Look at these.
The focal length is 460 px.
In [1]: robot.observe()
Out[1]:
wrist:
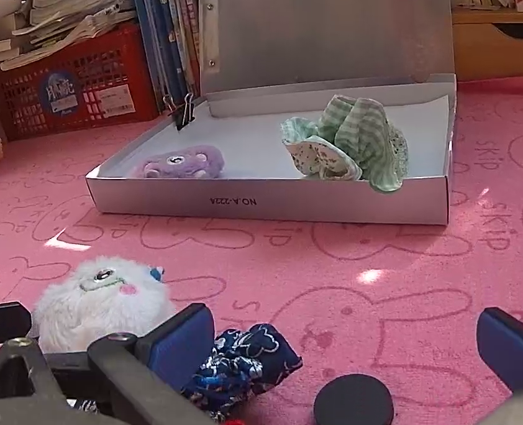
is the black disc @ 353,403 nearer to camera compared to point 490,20 Yes
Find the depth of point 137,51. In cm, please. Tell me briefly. Roughly 60.6 cm from the viewpoint.
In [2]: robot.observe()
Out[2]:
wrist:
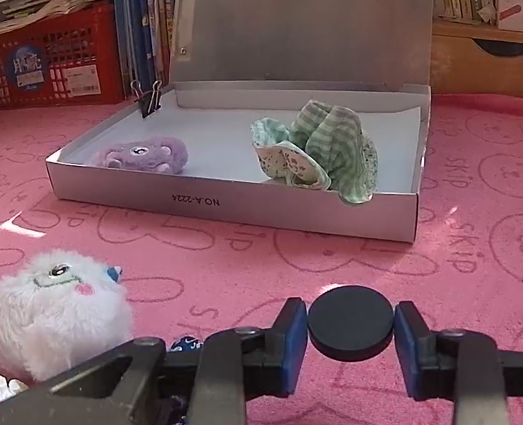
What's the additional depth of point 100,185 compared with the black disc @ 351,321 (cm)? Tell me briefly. Point 100,185 sits 22.2 cm further back.
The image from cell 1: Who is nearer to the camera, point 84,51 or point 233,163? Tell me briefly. Point 233,163, I think.
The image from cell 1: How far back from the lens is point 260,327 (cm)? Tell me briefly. I'd say 18.6 cm.
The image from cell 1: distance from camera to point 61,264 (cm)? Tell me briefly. It's 34.2 cm away.
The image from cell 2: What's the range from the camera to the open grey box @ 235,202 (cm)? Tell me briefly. Maybe 30.4 cm.
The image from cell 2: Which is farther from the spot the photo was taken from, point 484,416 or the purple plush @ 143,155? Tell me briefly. The purple plush @ 143,155, by depth.
